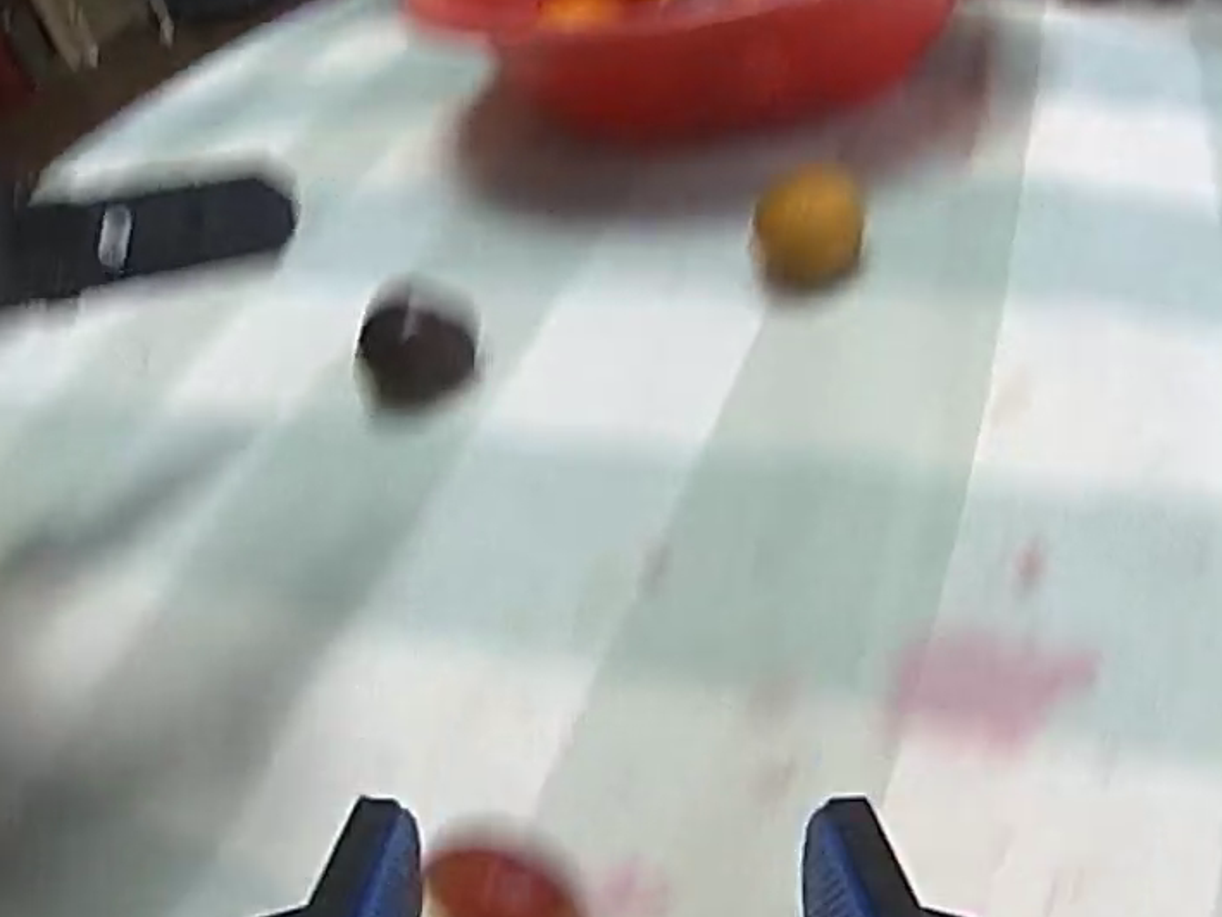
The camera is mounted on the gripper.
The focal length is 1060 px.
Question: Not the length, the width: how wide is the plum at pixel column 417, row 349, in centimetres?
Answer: 2.9 centimetres

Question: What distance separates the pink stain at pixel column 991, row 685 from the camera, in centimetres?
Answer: 16.1 centimetres

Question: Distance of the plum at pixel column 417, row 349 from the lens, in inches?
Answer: 9.2 inches

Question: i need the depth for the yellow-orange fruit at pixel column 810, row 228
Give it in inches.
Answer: 8.8 inches

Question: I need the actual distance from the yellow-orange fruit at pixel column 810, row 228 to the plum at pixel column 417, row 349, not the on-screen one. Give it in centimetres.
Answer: 9.2 centimetres

